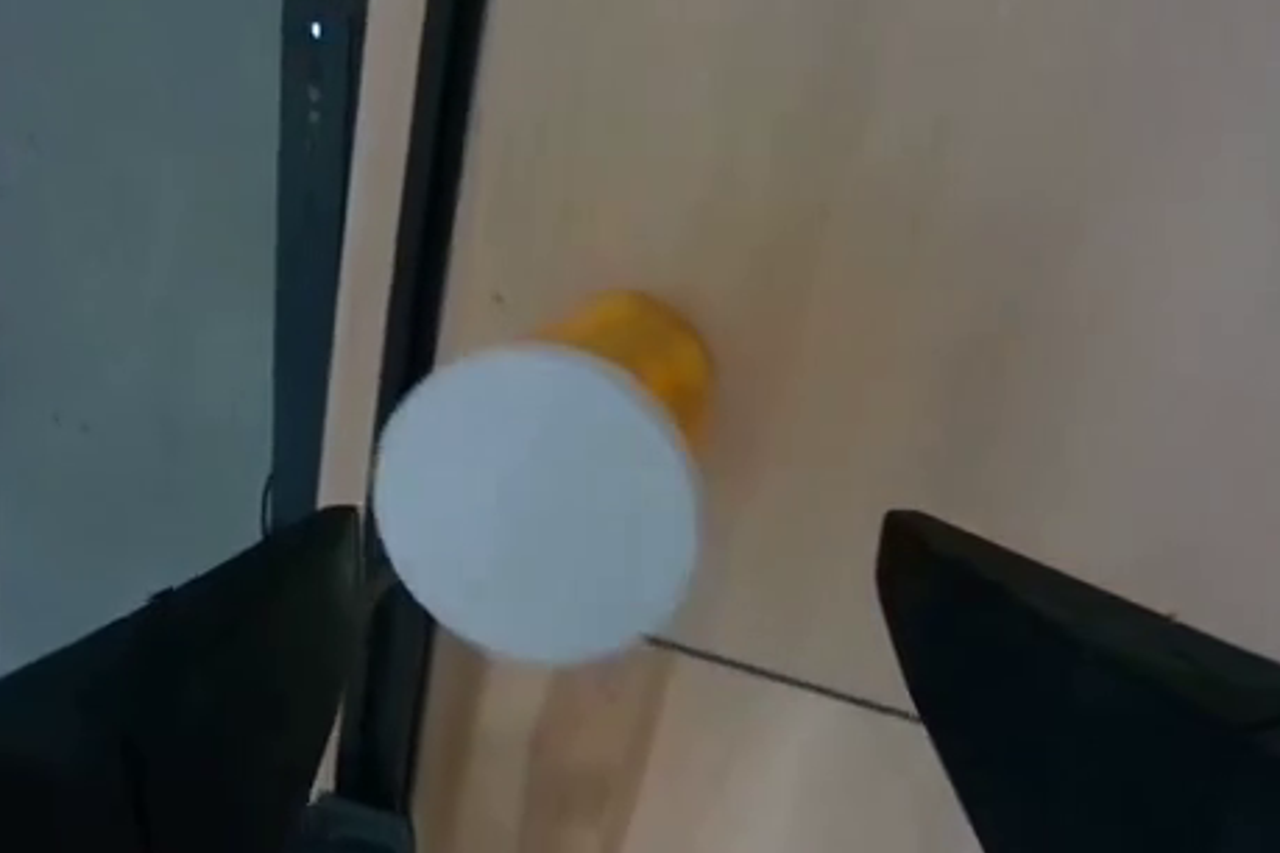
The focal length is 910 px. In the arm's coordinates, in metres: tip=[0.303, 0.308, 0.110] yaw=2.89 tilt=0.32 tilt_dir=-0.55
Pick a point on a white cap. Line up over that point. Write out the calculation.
White cap: at (536, 483)
Spot straight below the gripper: (651, 538)
Error right in the picture ≈ -0.014 m
Error up in the picture ≈ 0.007 m
Picture right, in the arm's axes = (cos(yaw), sin(yaw)) = (cos(2.89), sin(2.89)) = (-0.969, 0.249)
Picture up, in the arm's axes = (-sin(yaw), cos(yaw)) = (-0.249, -0.969)
Move = error right × picture right + error up × picture up = -0.014 × (-0.969, 0.249) + 0.007 × (-0.249, -0.969) = (0.012, -0.010) m
Goal = tip + move = (0.303, 0.308) + (0.012, -0.010) = (0.315, 0.298) m
Length of the move = √(0.012² + (-0.010)²) = 0.016 m
Lined up before moving (within 0.02 m)? 0.016 < 0.02, so yes
